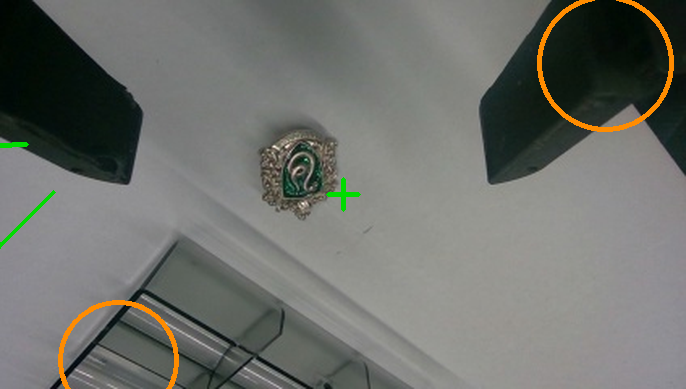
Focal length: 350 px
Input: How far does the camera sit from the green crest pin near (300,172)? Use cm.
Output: 14.7
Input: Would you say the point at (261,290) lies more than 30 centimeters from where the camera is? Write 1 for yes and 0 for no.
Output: 0
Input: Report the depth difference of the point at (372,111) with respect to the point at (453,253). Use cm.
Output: -3.2
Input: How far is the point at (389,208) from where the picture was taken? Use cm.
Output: 16.6
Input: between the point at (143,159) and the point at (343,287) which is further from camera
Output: point at (343,287)
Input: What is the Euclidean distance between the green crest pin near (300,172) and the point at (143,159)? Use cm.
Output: 6.9
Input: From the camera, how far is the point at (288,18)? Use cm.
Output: 13.1
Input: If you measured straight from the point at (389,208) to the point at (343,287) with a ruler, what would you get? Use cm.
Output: 5.1
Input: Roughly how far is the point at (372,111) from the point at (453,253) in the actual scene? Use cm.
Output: 8.4
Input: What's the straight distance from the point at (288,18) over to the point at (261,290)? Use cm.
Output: 12.7
